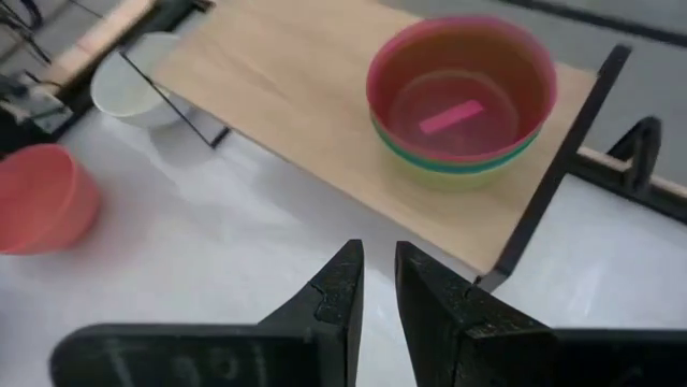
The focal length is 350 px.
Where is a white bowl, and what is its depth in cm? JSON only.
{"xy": [127, 98], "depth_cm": 53.6}
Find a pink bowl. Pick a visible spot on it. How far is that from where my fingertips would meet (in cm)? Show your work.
Where the fingertips would meet: at (378, 254), depth ≈ 10.9 cm
Pink bowl: at (48, 189), depth ≈ 50.4 cm
Forward = object depth - fingertip depth = 50.4 - 10.9 = 39.5 cm
Right of the fingertips ≈ -44.7 cm
Down from the fingertips ≈ -2.6 cm
Total distance = √(forward² + right² + down²) = √(39.5² + (-44.7)² + (-2.6)²) = 59.7 cm
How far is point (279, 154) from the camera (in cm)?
31.6
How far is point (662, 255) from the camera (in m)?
0.360
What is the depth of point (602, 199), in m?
0.397
